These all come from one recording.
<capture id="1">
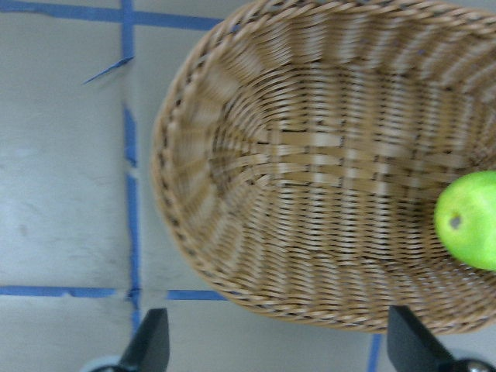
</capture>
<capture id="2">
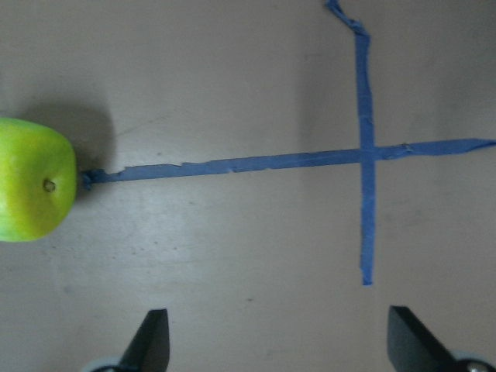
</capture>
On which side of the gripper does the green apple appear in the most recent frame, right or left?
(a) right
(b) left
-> b
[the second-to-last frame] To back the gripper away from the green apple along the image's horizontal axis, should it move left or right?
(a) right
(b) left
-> b
